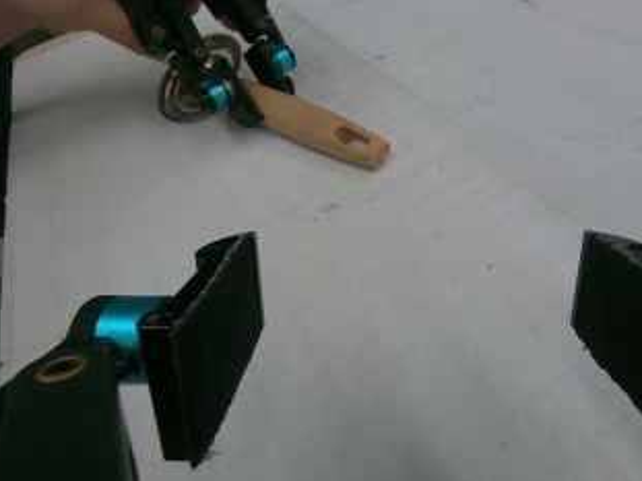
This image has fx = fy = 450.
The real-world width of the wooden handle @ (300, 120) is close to 2.2 cm.
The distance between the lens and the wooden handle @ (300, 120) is 25.2 cm.
